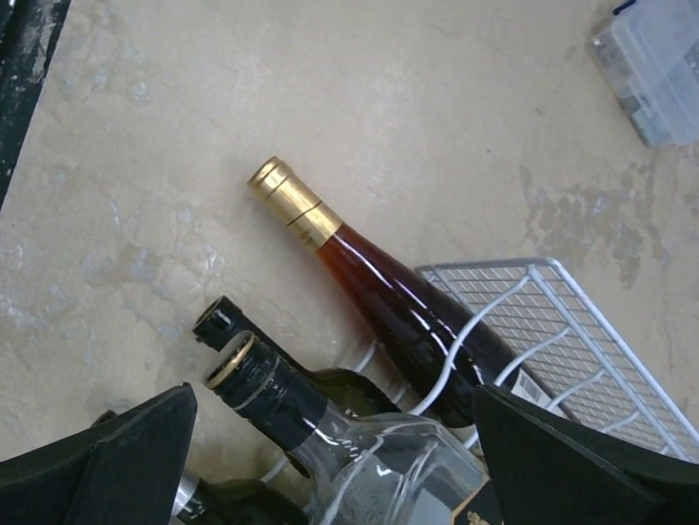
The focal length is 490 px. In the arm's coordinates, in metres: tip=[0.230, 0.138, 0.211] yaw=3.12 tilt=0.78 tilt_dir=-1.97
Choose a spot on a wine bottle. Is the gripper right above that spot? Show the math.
Wine bottle: at (236, 506)
Going straight down, the gripper lands at: (284, 355)
Gap right in the picture ≈ -0.008 m
Gap up in the picture ≈ -0.108 m
Picture right, in the arm's axes = (cos(yaw), sin(yaw)) = (cos(3.12), sin(3.12)) = (-1.000, 0.022)
Picture up, in the arm's axes = (-sin(yaw), cos(yaw)) = (-0.022, -1.000)
Move = gap right · picture right + gap up · picture up = -0.008 · (-1.000, 0.022) + (-0.108) · (-0.022, -1.000) = (0.010, 0.108) m
Target = tip + move = (0.230, 0.138) + (0.010, 0.108) = (0.240, 0.246) m
Length of the move = √(0.010² + 0.108²) = 0.108 m
Lined up (within 0.02 m)? 0.108 ≥ 0.02, so no
